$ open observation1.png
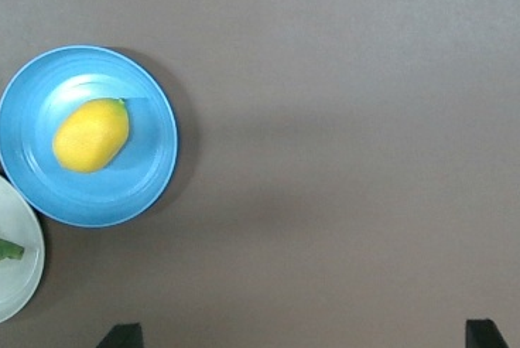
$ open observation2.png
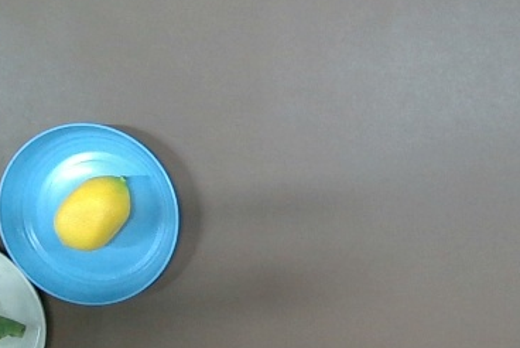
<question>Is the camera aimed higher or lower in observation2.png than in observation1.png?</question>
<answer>higher</answer>
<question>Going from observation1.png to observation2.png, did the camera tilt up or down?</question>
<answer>up</answer>
